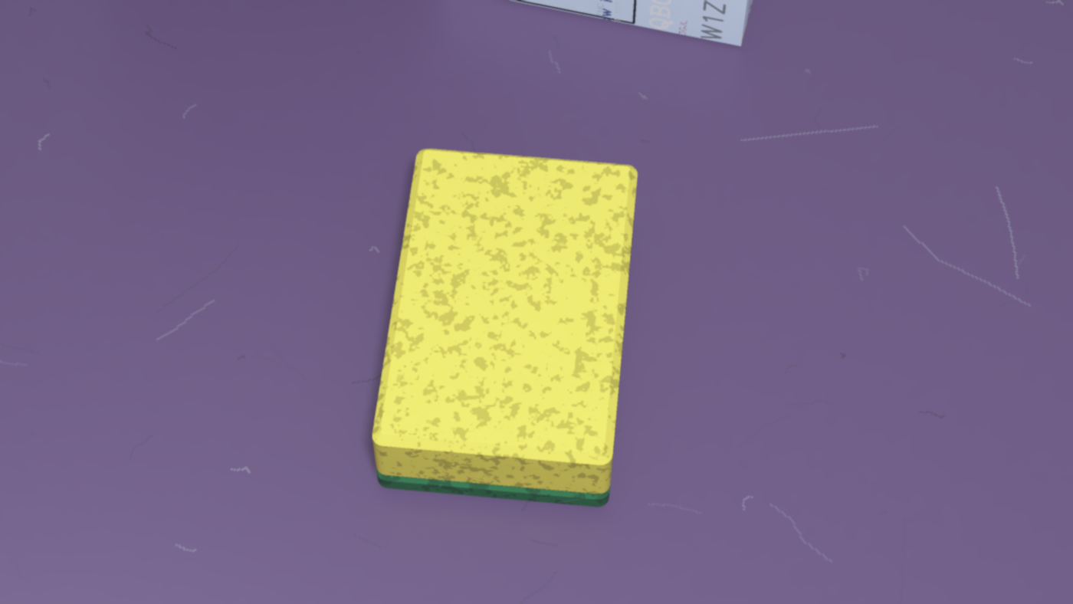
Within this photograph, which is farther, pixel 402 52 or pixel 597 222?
pixel 402 52

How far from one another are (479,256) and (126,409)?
9.7cm

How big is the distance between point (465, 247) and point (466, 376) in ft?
0.124

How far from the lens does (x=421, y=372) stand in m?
0.515

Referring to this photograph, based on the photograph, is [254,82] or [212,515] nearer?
[212,515]

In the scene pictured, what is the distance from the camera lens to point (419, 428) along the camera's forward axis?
507 millimetres

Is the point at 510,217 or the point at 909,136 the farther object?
the point at 909,136

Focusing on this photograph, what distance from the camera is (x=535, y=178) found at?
1.791 ft

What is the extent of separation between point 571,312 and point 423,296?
0.037 metres

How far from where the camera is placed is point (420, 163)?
549 millimetres

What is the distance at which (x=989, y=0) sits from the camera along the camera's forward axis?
0.611m

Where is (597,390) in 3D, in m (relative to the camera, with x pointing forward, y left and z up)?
(0.512, -0.015, -0.021)

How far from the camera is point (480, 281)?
52.9 centimetres

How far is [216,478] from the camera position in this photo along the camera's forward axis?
1.729 ft

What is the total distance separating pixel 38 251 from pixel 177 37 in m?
0.078

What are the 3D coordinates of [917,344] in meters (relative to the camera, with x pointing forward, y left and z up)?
(0.549, -0.098, -0.011)

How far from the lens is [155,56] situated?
1.964 ft

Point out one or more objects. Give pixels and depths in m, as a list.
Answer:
- sponge (507, 329): 0.522 m
